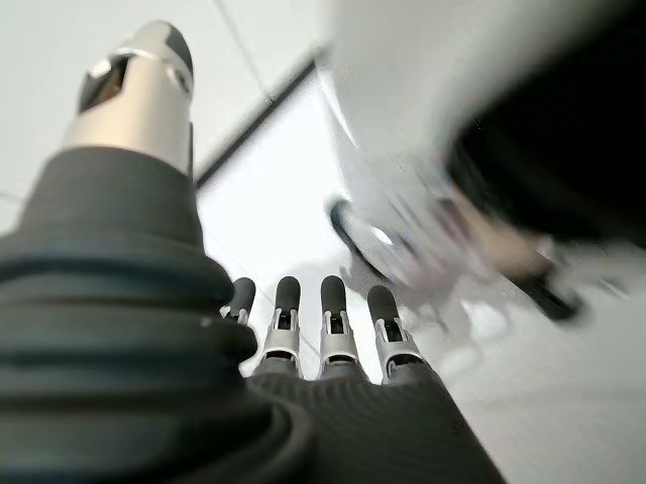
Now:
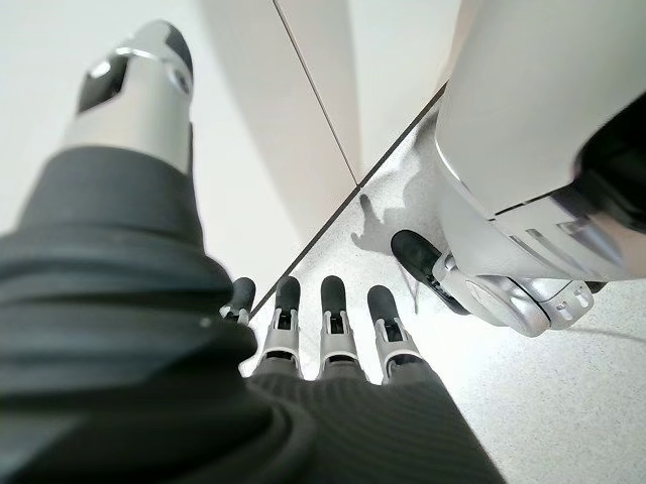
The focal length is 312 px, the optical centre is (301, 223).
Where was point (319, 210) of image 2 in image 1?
[222, 106]
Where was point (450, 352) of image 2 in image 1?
[331, 249]
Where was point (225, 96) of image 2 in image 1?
out of view
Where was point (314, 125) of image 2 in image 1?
out of view
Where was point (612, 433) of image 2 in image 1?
[450, 310]
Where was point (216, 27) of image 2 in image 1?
out of view
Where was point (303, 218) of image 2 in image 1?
[204, 106]
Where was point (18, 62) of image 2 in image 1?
out of view
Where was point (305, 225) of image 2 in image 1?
[208, 117]
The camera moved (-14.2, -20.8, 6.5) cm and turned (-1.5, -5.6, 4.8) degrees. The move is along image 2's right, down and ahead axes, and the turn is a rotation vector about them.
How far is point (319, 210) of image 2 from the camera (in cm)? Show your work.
In image 1: (222, 106)
Lens distortion: small
Corrected for the turn = (222, 106) rotated by (1.5, 5.6, -4.8) degrees = (243, 105)
Parallax in y = 105 - 210 = -105 px
Pixels from centre = 105 - 223 = -118 px
Depth = (focal length * move down - pixels from centre * move ahead) / parallax = (312 * (-20.8) - (-118) * 6.5) / (-105) = (-6489.6 - (-767)) / (-105) = -5722.6 / (-105) = 54.5 cm
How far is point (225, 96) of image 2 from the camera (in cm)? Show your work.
In image 1: out of view, so can't triangulate
Depth ≈ 26.4 cm
